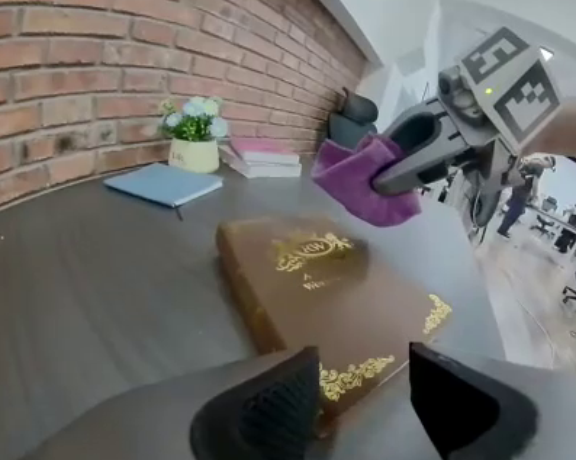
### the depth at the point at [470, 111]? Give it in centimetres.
Approx. 12.7 cm

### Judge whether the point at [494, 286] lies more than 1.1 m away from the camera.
Yes

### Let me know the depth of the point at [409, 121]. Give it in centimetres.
Approx. 19.8 cm

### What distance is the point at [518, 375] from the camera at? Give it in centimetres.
Approx. 3.2 cm

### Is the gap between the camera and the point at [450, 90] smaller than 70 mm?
No

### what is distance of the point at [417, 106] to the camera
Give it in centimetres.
Approx. 19.7 cm

